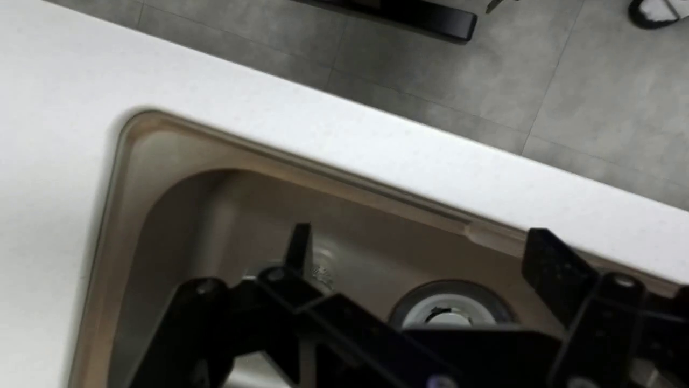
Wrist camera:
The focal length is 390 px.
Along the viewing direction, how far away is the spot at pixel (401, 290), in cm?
55.4 centimetres

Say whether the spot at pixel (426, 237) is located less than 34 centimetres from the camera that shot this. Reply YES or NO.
NO

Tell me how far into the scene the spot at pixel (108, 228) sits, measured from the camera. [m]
0.370 metres

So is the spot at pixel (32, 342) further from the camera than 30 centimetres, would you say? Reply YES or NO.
YES

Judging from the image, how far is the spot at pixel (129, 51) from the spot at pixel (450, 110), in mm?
960 millimetres

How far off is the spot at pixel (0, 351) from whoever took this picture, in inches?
15.3 inches

